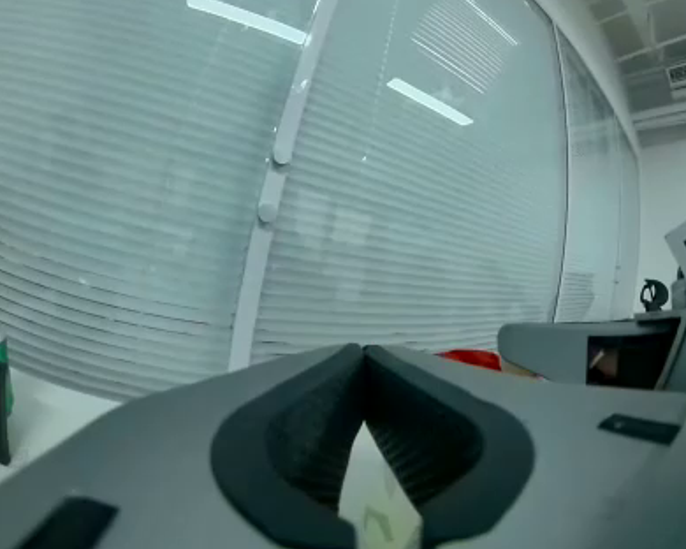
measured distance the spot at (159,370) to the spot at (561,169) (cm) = 130.2
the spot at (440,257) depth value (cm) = 56.4
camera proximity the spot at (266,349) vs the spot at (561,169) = spot at (266,349)
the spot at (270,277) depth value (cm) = 42.6
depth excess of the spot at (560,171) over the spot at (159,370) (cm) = 38.4
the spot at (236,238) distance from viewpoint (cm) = 39.5
